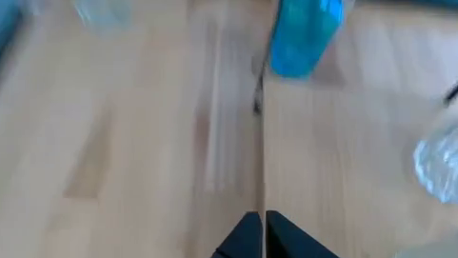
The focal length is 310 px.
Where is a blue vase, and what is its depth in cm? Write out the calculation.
Position in the image: (310, 18)
Edges: (275, 30), (327, 41)
Span in pixels = √((327 - 275)² + (41 - 30)²) = 53 px
Real span ≈ 5.8 cm
Distance = focal length · real span / span in pixels = 310 · 5.8 / 53 = 33.9 cm
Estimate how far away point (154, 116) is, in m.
0.33
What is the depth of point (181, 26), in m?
0.40
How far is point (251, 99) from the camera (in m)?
0.35
